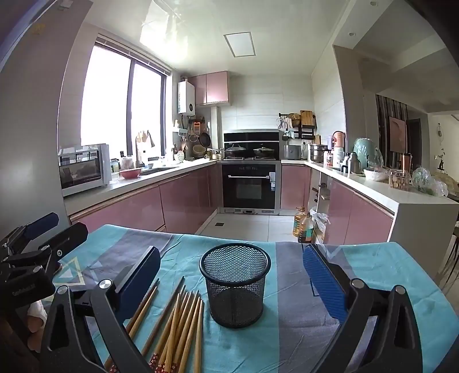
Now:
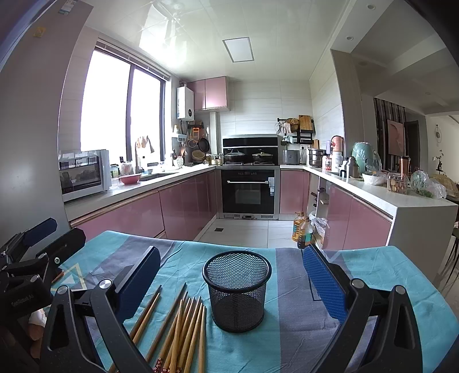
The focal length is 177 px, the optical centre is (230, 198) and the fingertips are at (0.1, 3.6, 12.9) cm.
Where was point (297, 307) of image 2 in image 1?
[297, 303]
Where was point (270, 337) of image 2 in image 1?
[268, 333]
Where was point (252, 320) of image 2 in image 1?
[250, 315]
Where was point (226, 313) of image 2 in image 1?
[224, 308]
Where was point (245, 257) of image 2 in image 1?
[244, 250]
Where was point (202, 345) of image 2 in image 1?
[199, 340]
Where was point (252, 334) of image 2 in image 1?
[250, 330]
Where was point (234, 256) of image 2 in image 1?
[232, 248]
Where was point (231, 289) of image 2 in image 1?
[229, 282]
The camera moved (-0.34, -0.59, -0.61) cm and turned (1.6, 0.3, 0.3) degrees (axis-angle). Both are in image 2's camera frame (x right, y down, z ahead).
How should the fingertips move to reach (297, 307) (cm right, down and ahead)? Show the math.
In image 1: (297, 303)
Lens distortion: too large to triangulate
Depth by eye ≈ 23.5 cm
Right of the camera ≈ 10.9 cm
Down from the camera ≈ 17.9 cm
From the fingertips = (right, down, depth) - fingertips = (10.9, 17.9, 23.5) - (0.1, 3.6, 12.9) = (10.8, 14.3, 10.6) cm
If I closed now, would that point be between the fingertips? no
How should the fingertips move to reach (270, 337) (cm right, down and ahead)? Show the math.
In image 1: (268, 333)
Lens distortion: too large to triangulate
Depth by eye ≈ 18.7 cm
Right of the camera ≈ 5.5 cm
Down from the camera ≈ 19.4 cm
From the fingertips = (right, down, depth) - fingertips = (5.5, 19.4, 18.7) - (0.1, 3.6, 12.9) = (5.4, 15.8, 5.8) cm
If I closed now, would that point be between the fingertips? no
